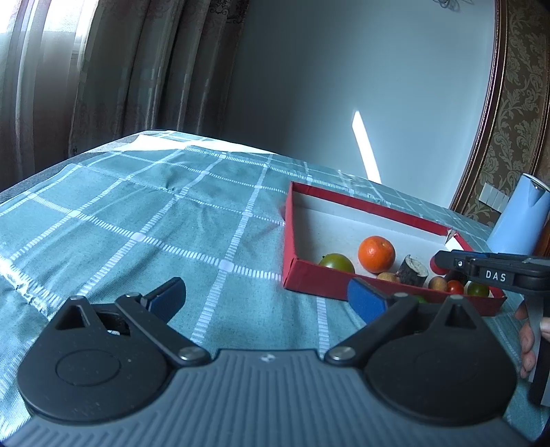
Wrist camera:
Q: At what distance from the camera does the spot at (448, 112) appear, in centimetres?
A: 88.6 cm
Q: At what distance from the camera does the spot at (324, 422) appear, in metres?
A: 0.038 m
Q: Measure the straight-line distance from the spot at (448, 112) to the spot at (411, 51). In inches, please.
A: 12.9 in
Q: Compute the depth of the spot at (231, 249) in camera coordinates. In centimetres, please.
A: 25.0 cm
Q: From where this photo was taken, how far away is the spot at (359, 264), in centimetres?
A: 27.8 cm
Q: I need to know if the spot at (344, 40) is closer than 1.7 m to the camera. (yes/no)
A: yes
